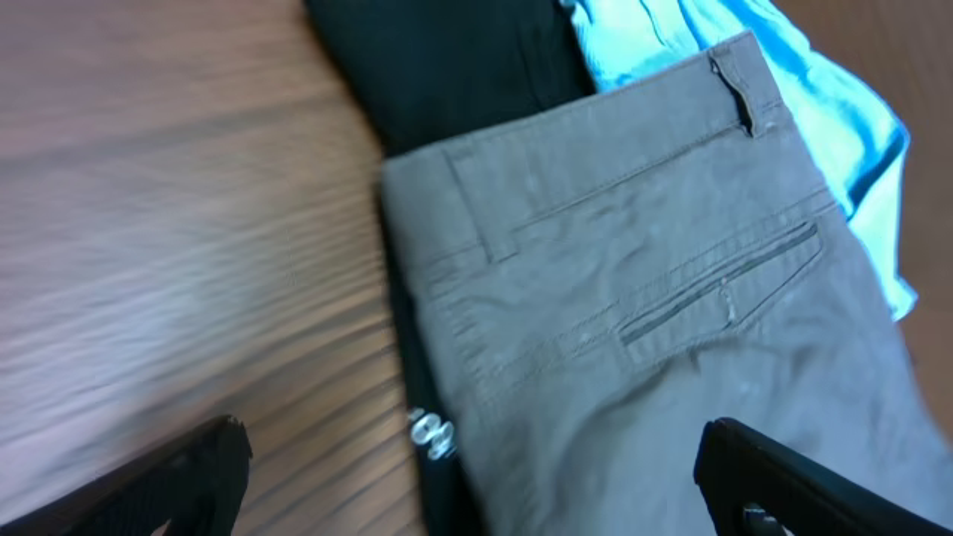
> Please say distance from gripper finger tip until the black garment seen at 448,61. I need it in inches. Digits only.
6.0
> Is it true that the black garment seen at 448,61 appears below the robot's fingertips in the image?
no
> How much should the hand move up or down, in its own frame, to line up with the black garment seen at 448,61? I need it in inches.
up 2.6
